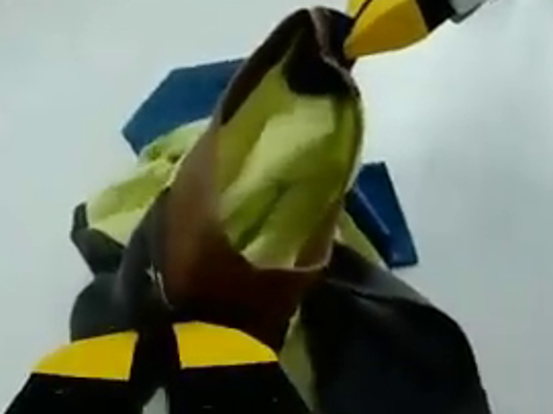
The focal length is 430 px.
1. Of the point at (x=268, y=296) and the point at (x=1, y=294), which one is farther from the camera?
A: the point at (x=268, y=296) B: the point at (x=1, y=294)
B
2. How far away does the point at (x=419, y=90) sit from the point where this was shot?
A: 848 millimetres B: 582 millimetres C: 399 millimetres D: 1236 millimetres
C
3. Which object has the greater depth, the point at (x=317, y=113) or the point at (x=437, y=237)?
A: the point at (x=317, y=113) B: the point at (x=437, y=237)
B
